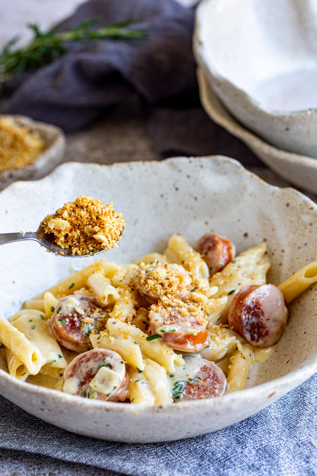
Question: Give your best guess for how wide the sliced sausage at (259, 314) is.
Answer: 30 mm

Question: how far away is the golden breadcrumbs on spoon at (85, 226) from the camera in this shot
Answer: 365 mm

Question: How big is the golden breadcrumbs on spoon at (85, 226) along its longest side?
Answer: 40 mm

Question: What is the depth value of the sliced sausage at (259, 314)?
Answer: 367 mm

